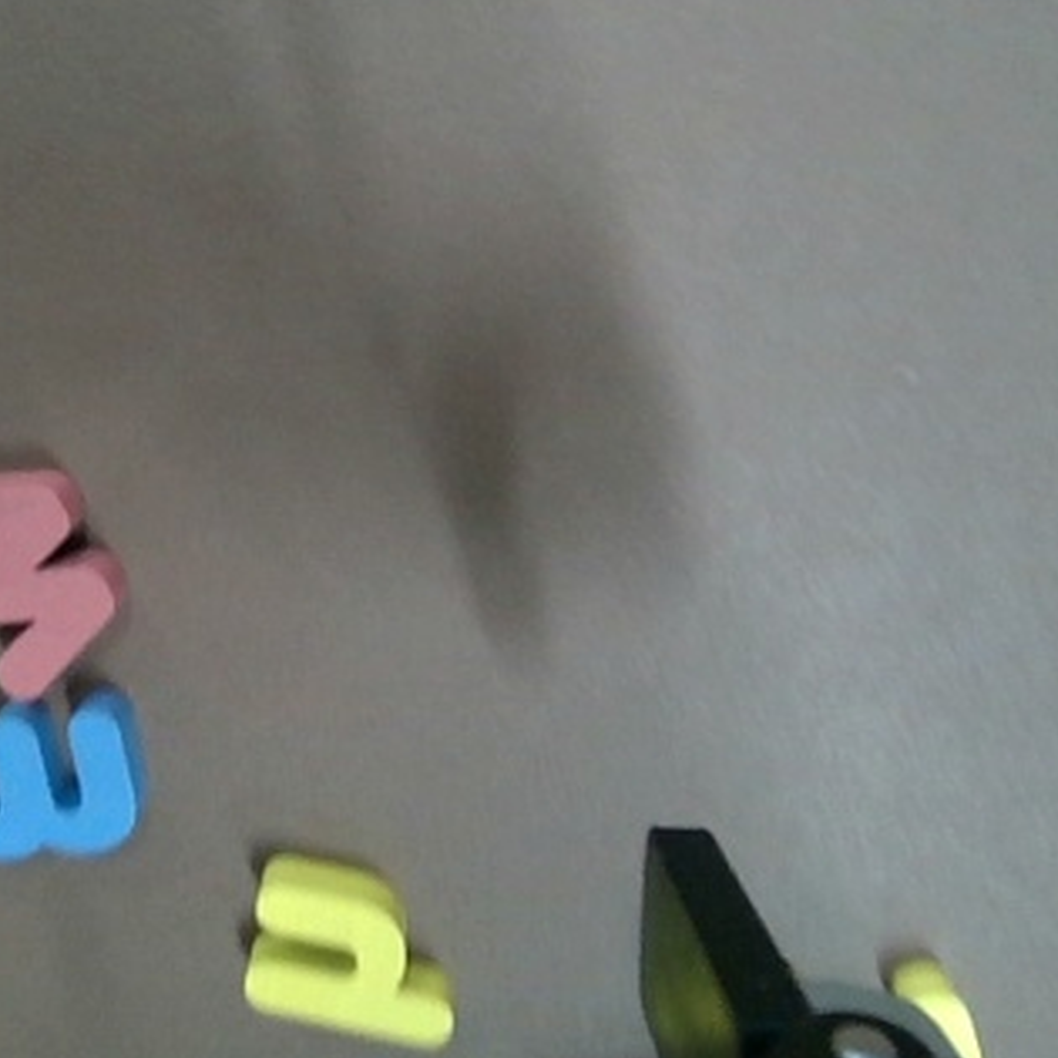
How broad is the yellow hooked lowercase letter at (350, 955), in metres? 0.03 m
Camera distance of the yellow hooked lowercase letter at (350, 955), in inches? 8 in
